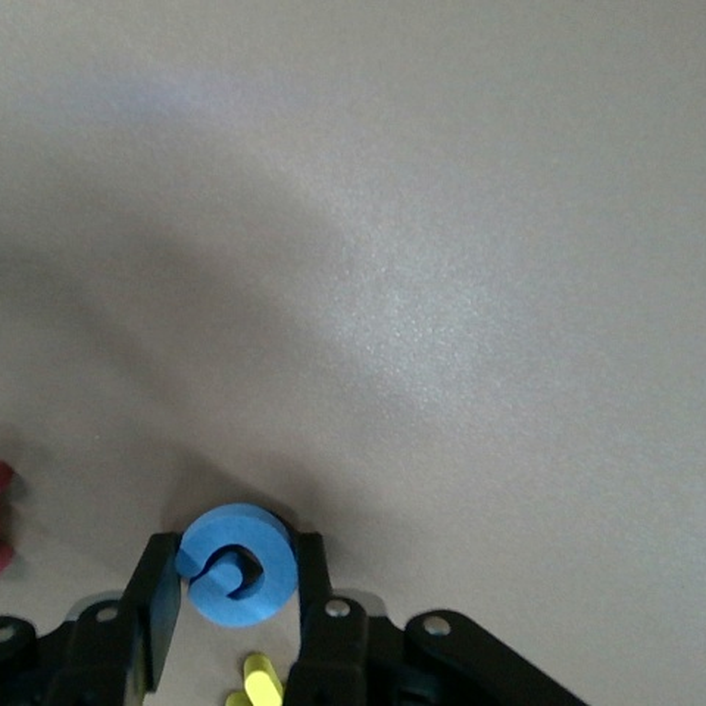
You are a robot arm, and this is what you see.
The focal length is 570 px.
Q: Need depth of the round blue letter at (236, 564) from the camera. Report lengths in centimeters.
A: About 14.4 centimeters
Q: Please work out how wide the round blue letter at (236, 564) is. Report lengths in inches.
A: About 1.2 inches
